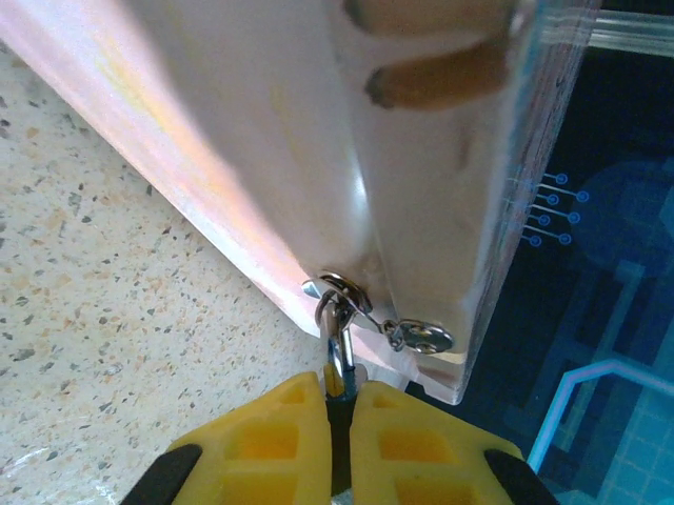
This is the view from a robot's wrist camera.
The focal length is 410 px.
In camera coordinates, the point at 602,40 has a depth of 67.0 cm.
For the point at 615,355 versus the point at 338,285, the deeper object is the point at 615,355.
Of the point at 529,366 and the point at 201,339, the one farther from the camera is the point at 529,366.
A string stretched from the point at 602,40 to the point at 615,355 would measure 50.8 cm.
Between the point at 101,466 and the point at 582,392, the one that comes first in depth is the point at 101,466.
